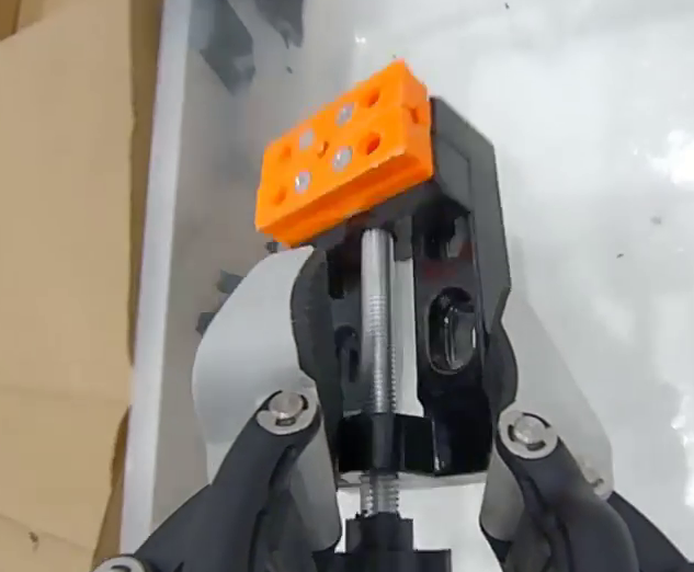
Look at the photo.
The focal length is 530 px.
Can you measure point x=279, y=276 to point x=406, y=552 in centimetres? 6.7 centimeters
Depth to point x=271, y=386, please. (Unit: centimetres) 10.5 centimeters
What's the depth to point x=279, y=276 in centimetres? 12.0 centimeters
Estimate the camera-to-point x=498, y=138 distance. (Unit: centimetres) 21.7 centimeters
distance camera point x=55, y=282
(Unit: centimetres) 29.2 centimeters
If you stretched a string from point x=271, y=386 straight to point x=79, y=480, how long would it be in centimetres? 19.7 centimeters
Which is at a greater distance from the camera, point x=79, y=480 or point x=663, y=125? Point x=79, y=480
